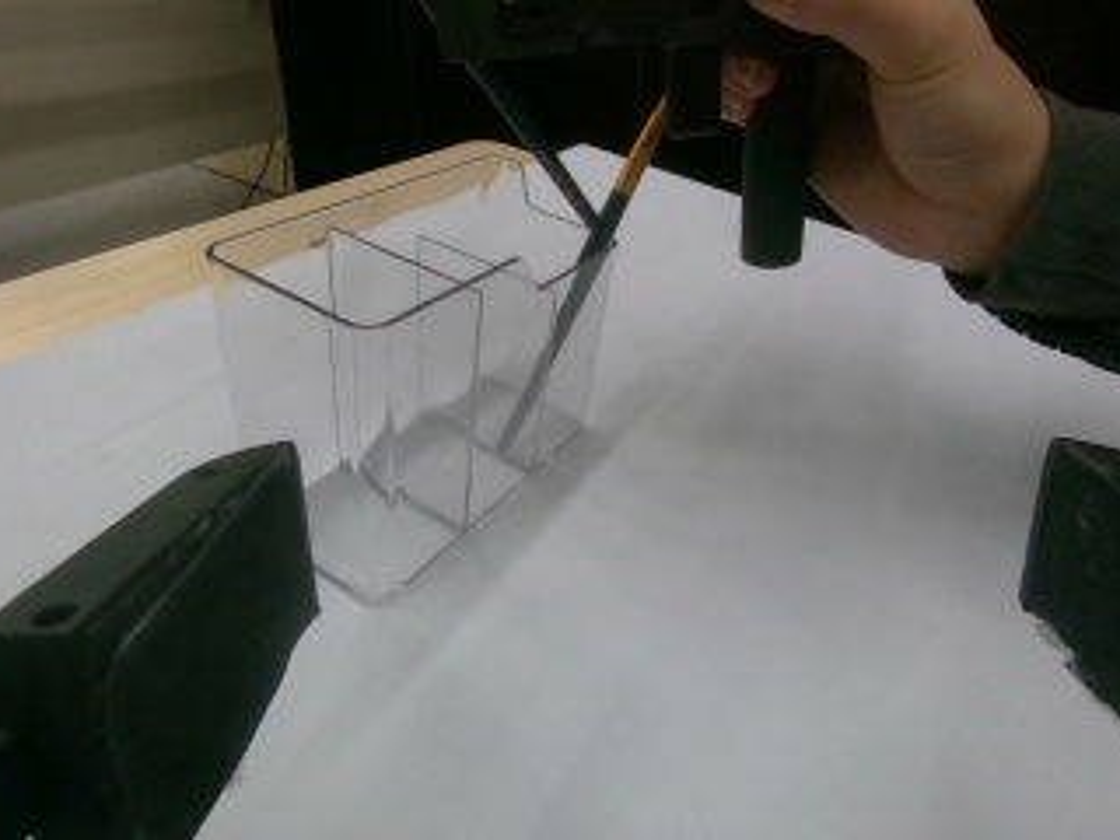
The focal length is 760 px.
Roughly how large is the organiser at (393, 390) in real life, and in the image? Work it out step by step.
True size ≈ 12.8 cm
Edge pixels: (242, 440), (599, 326)
Size in the image = √((599 - 242)² + (440 - 326)²) = 375 px
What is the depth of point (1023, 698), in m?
0.24
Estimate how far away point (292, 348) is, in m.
0.19
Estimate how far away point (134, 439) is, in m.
0.28
